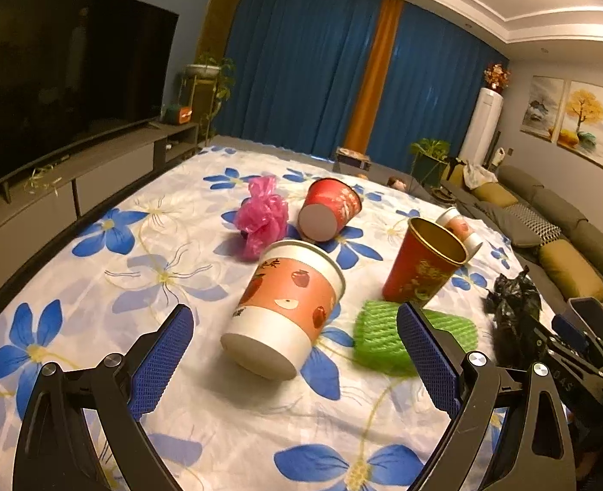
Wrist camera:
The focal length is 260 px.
Q1. Can you tell if the pink bag at column 262, row 219 is closer to the camera than the flowered tablecloth at column 196, row 425?
(a) No (b) Yes
A1. a

Q2. Need depth of the orange-and-white paper cup at column 286, row 305 from the camera.
(a) 3.0 inches (b) 6.0 inches
A2. b

Q3. camera distance: the point at column 335, row 335 less than the point at column 138, row 64?
(a) No (b) Yes
A3. b

Q4. How far back from the lens is the point at column 407, row 41?
(a) 90.3 inches (b) 47.7 inches
A4. a

Q5. So how far away from us is the point at column 275, row 106 in this picture?
(a) 390.7 inches (b) 211.3 inches (c) 61.8 inches (d) 114.3 inches
A5. d

Q6. Say how far the flowered tablecloth at column 196, row 425 is from the pink bag at column 262, row 219.
(a) 7.7 inches (b) 16.8 inches (c) 3.6 inches
A6. a

